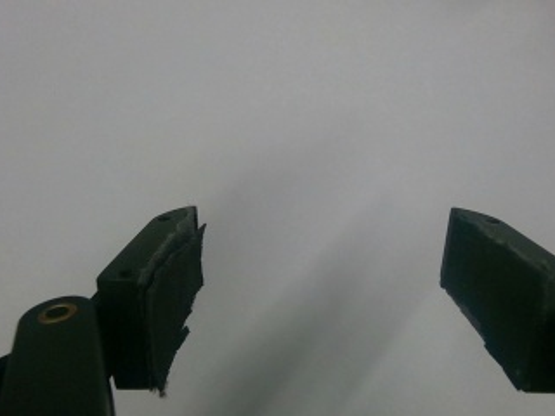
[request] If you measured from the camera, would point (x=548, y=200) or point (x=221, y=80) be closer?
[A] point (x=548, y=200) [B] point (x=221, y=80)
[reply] A
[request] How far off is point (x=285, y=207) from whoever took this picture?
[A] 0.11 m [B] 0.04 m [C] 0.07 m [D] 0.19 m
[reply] D
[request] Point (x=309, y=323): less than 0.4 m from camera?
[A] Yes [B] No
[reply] A
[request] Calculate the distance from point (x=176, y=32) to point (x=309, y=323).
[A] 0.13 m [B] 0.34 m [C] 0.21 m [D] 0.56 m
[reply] C
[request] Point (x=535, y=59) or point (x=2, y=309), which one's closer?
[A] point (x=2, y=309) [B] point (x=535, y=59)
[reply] A
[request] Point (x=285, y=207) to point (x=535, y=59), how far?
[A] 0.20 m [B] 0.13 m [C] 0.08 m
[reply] A
